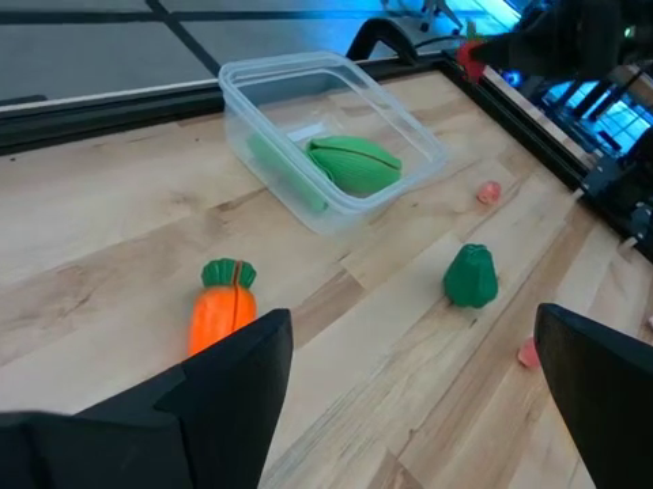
> In this image, which is closer: point 416,372 or point 215,333?
Point 215,333
> Range to point 333,304?
Around 13.7 in
> Is point 57,69 more in the foreground than point 283,75? Return a boolean.
False
